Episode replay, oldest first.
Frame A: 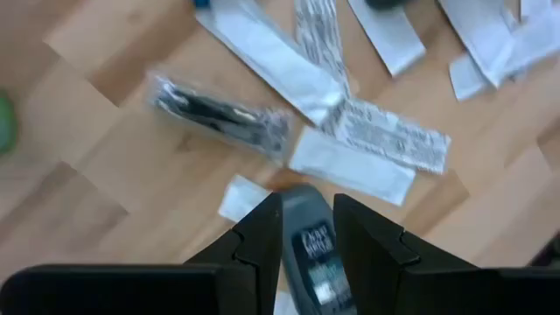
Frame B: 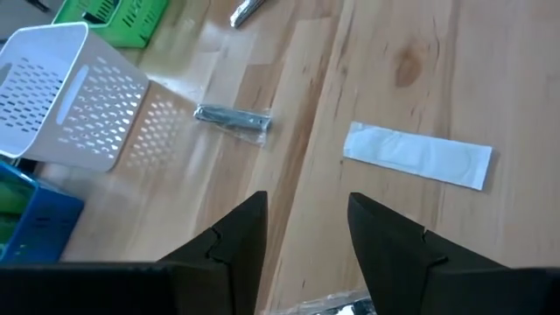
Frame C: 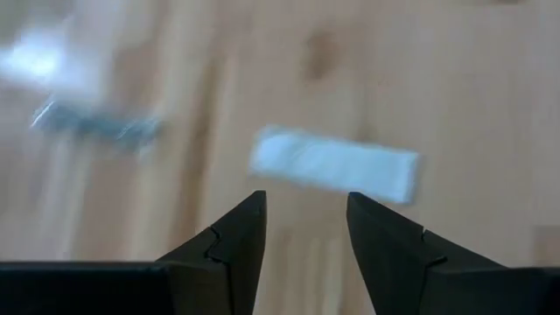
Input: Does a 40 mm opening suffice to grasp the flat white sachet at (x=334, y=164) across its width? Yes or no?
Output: Yes
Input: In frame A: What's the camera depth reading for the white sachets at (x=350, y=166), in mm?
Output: 187
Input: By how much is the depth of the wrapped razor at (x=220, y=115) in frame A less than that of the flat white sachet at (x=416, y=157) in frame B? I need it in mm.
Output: 33
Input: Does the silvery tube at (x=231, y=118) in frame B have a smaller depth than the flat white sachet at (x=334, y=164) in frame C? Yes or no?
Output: No
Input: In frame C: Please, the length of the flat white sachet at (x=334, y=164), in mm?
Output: 96
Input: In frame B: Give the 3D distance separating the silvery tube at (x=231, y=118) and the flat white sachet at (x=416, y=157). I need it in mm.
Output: 157
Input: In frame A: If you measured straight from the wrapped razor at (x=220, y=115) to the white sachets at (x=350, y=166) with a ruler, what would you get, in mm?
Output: 90
